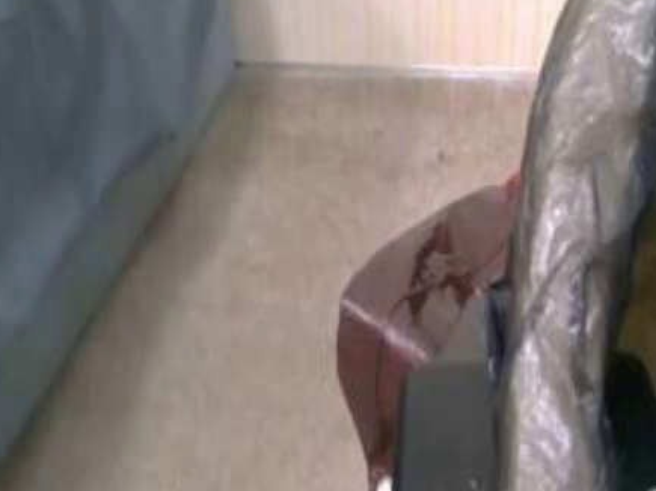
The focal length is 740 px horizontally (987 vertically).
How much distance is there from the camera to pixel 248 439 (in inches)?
24.56

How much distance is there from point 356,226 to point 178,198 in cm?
21.0

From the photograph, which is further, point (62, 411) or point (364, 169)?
point (364, 169)

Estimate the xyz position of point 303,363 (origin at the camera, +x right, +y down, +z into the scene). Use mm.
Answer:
(-20, 81, 679)

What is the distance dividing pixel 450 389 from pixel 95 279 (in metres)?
0.660

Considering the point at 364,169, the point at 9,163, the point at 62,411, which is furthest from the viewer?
the point at 364,169

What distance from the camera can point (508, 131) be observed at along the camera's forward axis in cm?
93.9

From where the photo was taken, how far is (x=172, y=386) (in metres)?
0.676

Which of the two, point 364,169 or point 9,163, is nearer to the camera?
point 9,163

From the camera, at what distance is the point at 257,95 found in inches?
40.98

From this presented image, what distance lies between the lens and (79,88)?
1.991ft

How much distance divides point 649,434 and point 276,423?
0.540 m

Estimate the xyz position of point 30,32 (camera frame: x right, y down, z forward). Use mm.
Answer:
(-202, -109, 559)

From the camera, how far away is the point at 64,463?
0.628 meters

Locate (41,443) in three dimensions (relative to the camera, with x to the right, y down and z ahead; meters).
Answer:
(-0.233, 0.125, 0.647)

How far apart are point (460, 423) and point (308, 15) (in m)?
0.980

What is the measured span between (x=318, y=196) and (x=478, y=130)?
0.226m

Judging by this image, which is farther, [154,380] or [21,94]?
[154,380]

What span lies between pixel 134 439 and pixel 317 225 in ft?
0.899

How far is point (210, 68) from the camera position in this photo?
94.9 cm

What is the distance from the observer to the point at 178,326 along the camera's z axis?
0.730 m

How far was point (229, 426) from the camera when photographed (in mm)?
637

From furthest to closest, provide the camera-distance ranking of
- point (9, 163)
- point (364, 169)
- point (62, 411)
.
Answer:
point (364, 169) → point (62, 411) → point (9, 163)
